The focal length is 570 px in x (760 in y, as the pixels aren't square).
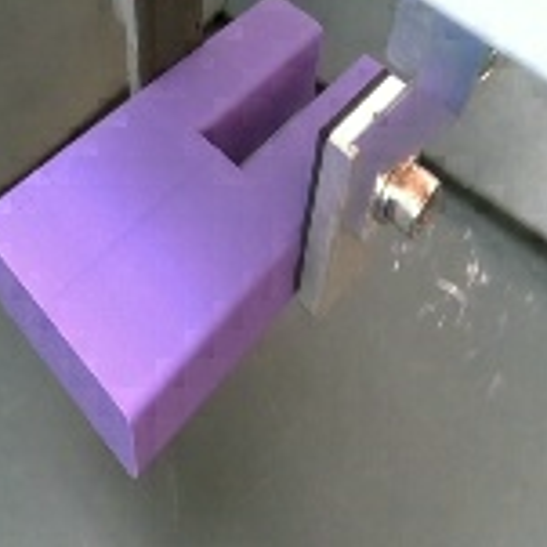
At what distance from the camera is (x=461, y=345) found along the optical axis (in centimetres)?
24.9

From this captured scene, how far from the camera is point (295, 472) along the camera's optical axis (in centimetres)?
21.1

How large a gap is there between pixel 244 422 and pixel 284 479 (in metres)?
0.023

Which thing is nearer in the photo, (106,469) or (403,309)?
(106,469)

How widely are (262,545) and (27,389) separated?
3.99 inches

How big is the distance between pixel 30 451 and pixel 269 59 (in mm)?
135

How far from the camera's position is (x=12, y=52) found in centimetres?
25.4

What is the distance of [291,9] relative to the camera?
0.188 meters

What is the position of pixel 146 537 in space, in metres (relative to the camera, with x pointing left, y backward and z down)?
(0.044, -0.191, 0.069)

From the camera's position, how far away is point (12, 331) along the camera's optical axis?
225 mm

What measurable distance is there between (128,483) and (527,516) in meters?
0.145

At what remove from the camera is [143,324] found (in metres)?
0.120

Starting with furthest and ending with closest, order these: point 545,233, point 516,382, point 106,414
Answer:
point 545,233
point 516,382
point 106,414

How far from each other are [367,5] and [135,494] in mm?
218

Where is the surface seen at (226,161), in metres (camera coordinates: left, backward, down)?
(0.013, -0.149, -0.022)

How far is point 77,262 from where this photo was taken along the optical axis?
12.6 centimetres

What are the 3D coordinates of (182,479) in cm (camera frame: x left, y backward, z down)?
(3.3, -20.3, 5.7)

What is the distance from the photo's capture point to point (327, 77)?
0.312 m

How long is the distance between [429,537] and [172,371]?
0.424 feet

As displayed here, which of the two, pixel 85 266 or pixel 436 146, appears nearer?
pixel 85 266

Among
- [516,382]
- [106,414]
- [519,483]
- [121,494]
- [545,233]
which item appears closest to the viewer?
[106,414]

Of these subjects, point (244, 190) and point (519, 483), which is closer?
point (244, 190)

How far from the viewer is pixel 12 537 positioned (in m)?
0.184
